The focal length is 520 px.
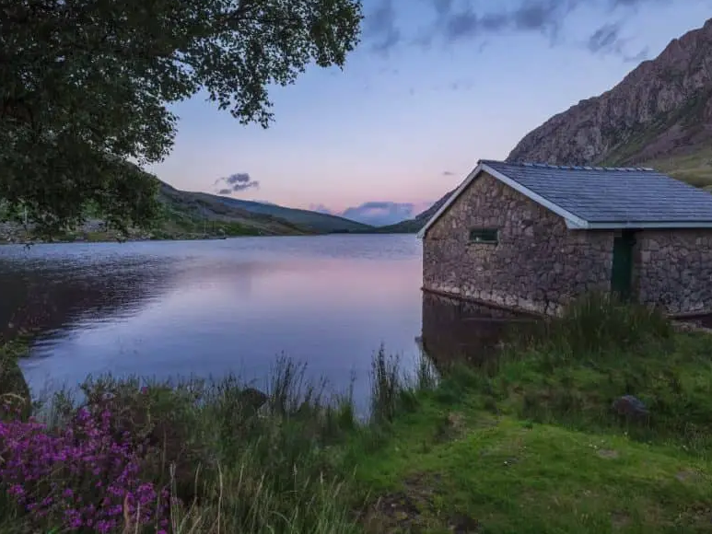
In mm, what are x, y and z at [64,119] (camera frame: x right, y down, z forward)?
(-3450, -1744, 5941)

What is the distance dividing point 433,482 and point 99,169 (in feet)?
19.4

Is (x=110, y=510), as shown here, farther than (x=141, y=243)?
No

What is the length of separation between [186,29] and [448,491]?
6248 mm

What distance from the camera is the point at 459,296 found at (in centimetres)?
1893

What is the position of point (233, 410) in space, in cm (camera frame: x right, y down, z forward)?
(-129, 150, 534)

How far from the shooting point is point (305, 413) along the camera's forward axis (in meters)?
6.77

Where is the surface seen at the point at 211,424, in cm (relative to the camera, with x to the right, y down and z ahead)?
(-112, 122, 393)

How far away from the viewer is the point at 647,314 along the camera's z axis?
1020 centimetres

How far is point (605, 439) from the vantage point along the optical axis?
5.68 metres

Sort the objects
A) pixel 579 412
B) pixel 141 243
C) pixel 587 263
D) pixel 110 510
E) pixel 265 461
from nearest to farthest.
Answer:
pixel 110 510
pixel 265 461
pixel 579 412
pixel 587 263
pixel 141 243

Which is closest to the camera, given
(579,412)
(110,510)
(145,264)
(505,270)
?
(110,510)

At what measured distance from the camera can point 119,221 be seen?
28.1 feet

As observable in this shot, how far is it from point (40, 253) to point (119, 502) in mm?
48709

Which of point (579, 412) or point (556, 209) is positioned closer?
point (579, 412)

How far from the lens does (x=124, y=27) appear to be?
585 centimetres

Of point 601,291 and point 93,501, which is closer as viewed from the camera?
point 93,501

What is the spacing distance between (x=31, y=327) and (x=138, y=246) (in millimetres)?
50683

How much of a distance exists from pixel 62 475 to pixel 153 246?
215ft

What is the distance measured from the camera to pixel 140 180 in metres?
8.28

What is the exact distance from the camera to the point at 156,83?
620cm

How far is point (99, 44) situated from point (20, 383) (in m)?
4.52

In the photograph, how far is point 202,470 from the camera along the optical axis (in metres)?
2.94
